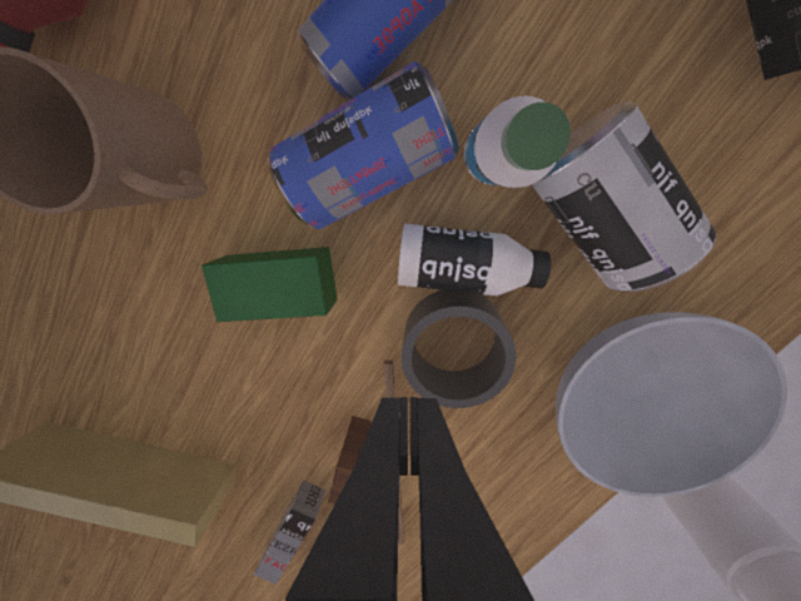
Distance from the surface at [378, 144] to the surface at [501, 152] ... 7.9 cm
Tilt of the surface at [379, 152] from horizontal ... 15 deg
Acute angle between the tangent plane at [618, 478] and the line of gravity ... 11 deg
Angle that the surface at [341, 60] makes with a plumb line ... 64 deg
